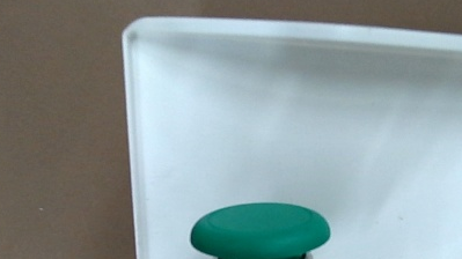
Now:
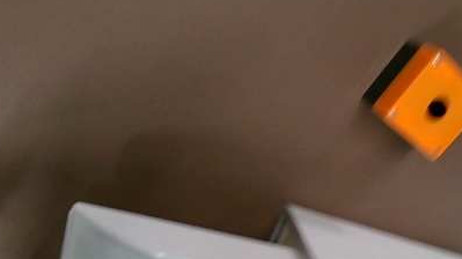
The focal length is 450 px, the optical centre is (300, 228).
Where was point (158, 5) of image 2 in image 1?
out of view
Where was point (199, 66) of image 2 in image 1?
out of view
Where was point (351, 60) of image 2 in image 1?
out of view
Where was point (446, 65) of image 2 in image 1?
out of view
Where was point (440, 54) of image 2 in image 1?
out of view
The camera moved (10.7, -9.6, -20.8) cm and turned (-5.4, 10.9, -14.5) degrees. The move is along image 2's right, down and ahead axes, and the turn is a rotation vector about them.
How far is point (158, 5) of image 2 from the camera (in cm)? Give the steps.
In image 1: out of view, so can't triangulate
Depth ≈ 37.5 cm
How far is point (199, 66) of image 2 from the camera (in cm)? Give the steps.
In image 1: out of view, so can't triangulate
Depth ≈ 40.8 cm
